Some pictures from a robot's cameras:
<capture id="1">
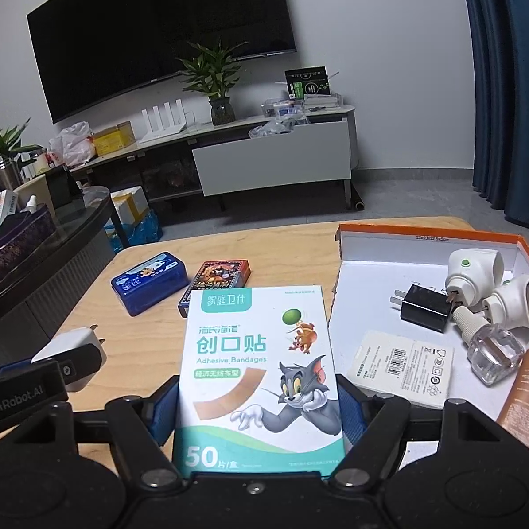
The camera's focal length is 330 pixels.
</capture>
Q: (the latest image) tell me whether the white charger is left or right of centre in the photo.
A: right
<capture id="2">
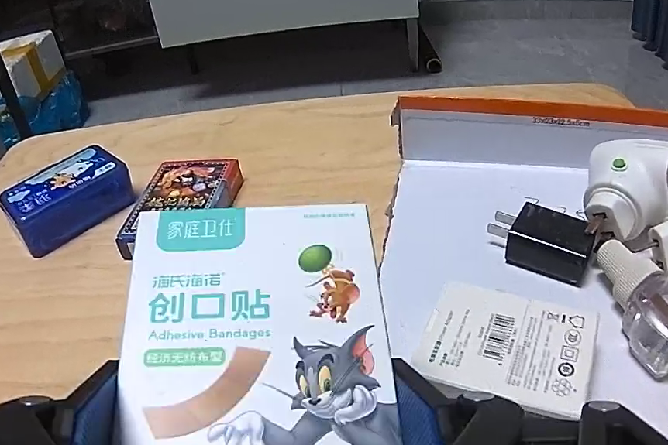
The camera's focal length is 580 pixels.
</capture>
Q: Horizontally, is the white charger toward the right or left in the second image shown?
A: right
